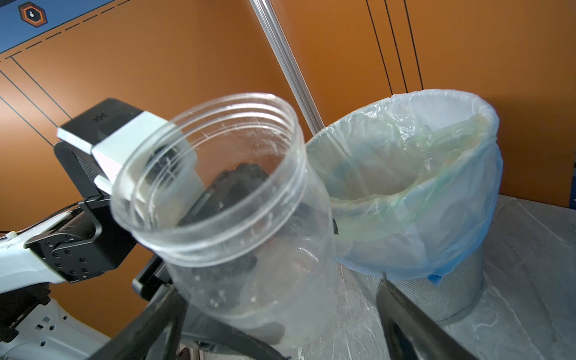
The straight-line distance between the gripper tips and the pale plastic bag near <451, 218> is 19.6 cm.
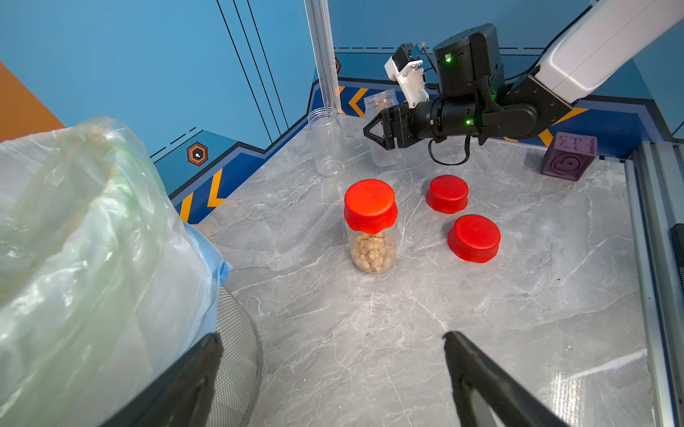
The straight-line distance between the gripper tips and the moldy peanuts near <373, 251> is 25.1 cm.
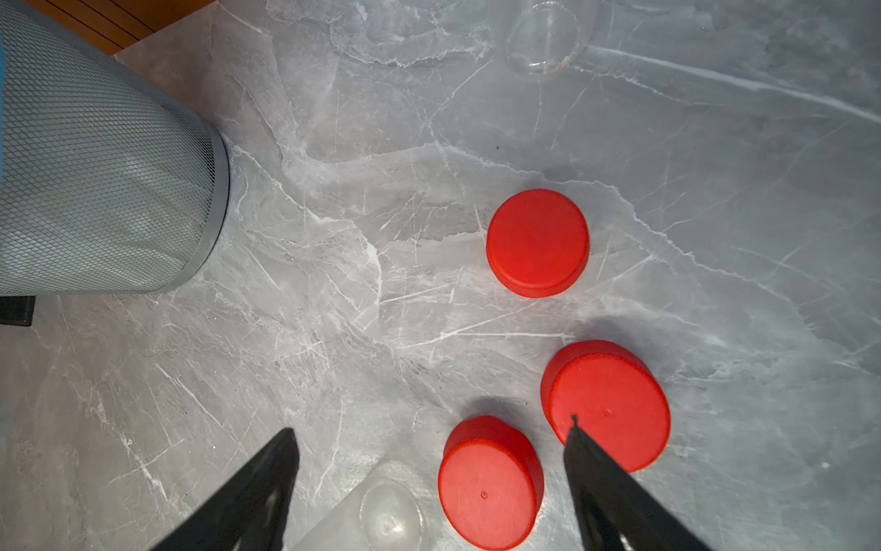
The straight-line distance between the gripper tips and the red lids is 14.8 cm.
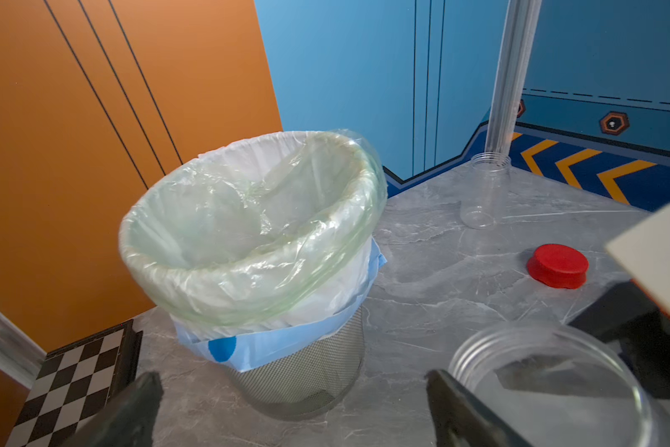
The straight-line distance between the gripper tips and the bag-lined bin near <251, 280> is 10.0 cm.
